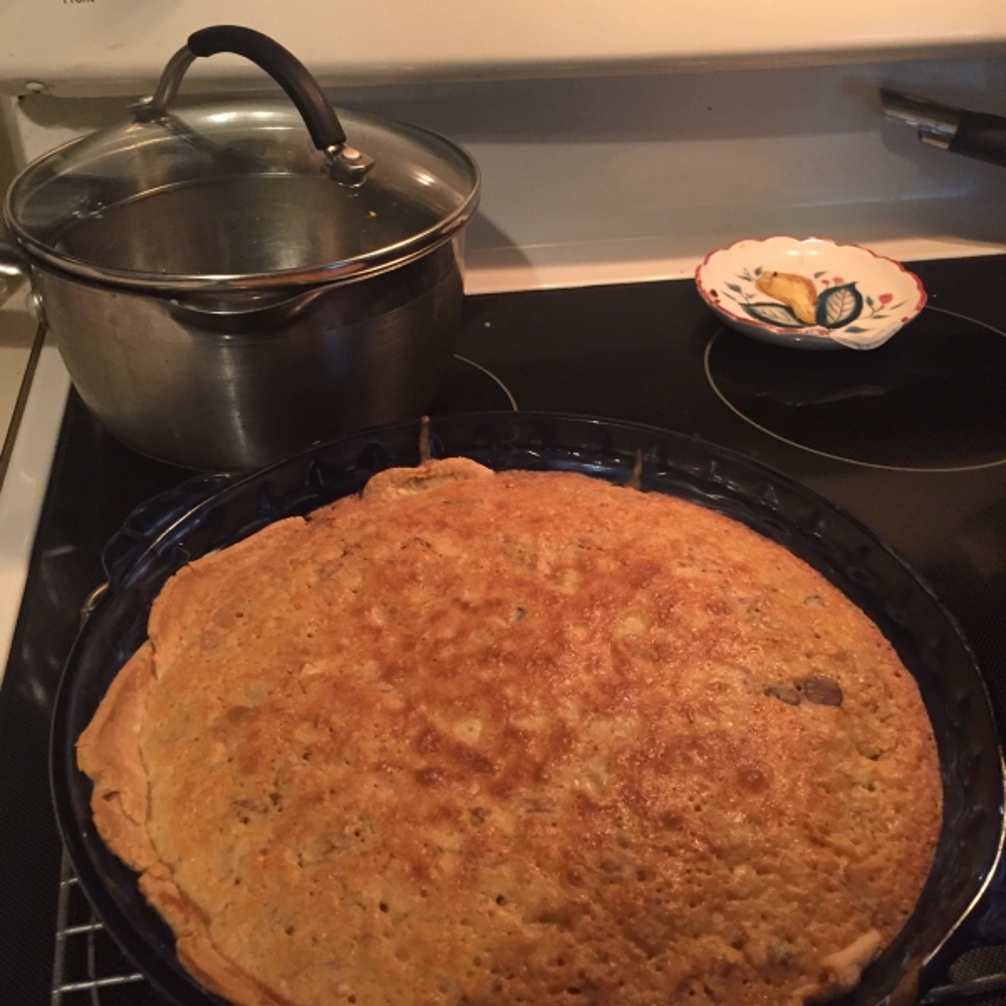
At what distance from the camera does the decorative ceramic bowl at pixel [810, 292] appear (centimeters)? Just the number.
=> 72.5
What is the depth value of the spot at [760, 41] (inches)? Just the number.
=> 25.8
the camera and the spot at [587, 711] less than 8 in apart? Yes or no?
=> no
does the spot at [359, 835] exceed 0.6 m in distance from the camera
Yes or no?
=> no
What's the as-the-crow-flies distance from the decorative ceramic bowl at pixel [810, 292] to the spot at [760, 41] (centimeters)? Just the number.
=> 13.5
